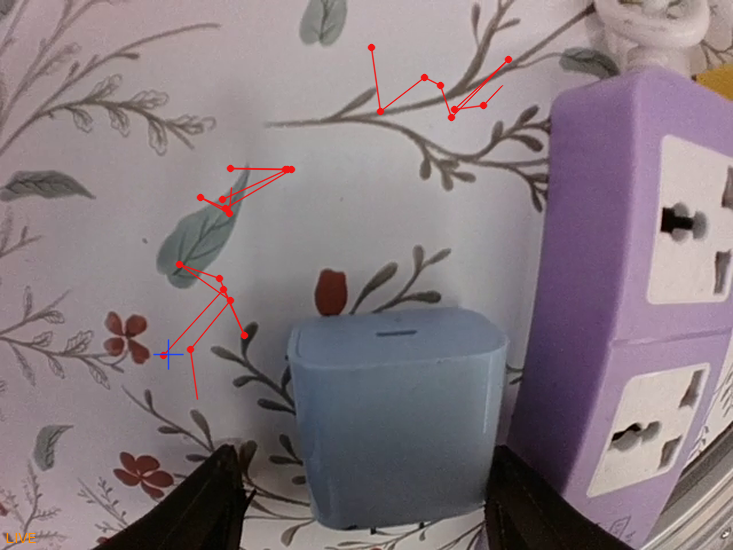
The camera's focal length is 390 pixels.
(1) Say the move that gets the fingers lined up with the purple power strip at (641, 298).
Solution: right: 0.054 m, up: 0.055 m
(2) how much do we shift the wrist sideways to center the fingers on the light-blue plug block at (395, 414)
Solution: right: 0.006 m
